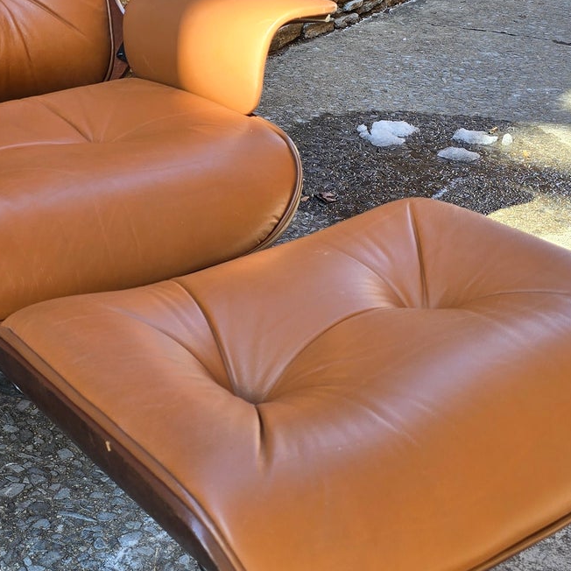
which of the leather armrest @ x=211, y=37 and the leather seat cushion @ x=365, y=406 does the camera see from farther away
[A] the leather armrest
[B] the leather seat cushion
[A] the leather armrest
